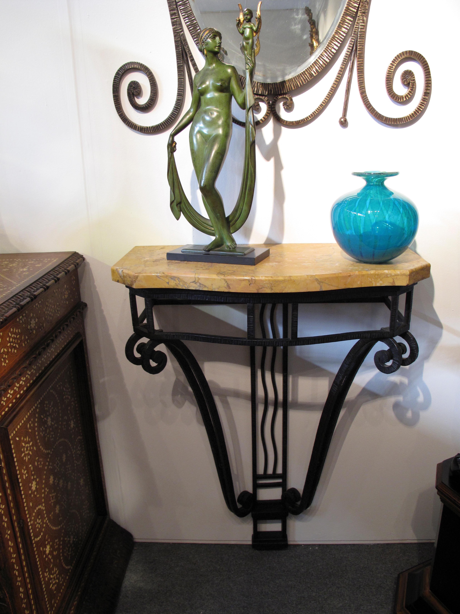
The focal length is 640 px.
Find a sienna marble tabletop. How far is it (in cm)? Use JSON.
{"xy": [268, 272], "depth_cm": 178.2}
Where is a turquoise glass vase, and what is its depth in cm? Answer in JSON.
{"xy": [374, 220], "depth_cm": 175.5}
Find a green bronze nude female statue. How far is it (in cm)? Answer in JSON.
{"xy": [215, 143], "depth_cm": 181.5}
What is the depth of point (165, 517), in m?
2.46
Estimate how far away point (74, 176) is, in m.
2.09
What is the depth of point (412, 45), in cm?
193.0
